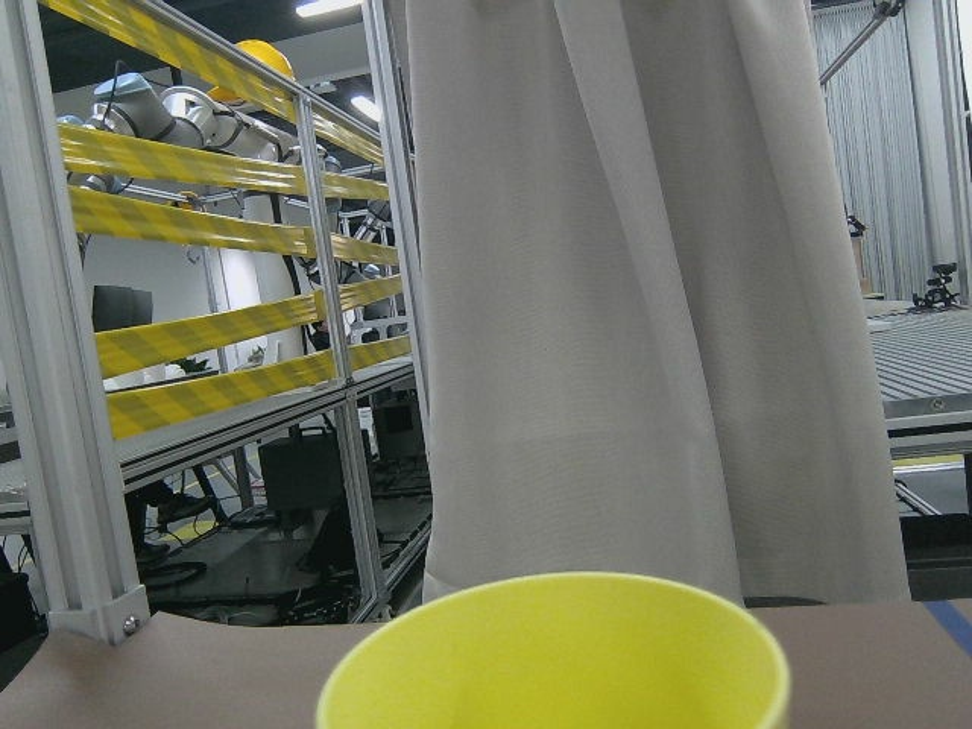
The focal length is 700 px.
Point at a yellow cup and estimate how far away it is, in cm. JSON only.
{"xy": [477, 653], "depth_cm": 17.2}
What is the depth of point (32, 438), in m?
0.347
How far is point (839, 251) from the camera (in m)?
0.727
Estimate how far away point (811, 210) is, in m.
0.727
